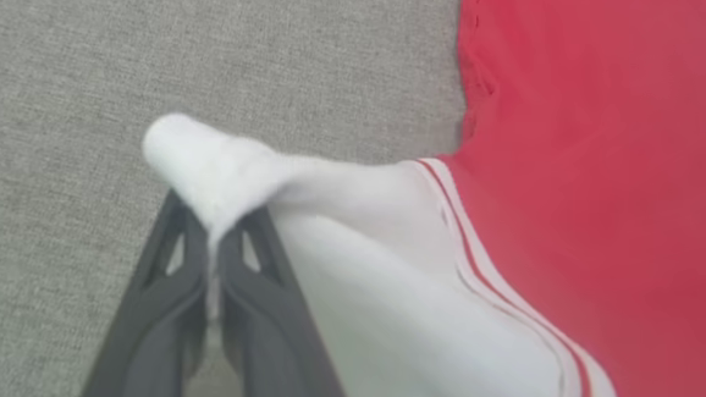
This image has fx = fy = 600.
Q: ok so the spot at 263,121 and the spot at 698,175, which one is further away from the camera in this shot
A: spot at 698,175
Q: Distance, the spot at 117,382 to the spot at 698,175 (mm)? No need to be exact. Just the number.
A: 281
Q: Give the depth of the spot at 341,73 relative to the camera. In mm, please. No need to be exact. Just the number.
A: 244
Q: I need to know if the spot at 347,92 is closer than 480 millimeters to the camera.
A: yep
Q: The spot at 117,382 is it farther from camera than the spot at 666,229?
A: nope
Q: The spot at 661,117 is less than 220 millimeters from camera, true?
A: nope
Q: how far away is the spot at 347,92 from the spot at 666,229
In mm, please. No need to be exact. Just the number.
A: 135
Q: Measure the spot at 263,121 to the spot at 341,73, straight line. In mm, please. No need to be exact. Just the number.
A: 45
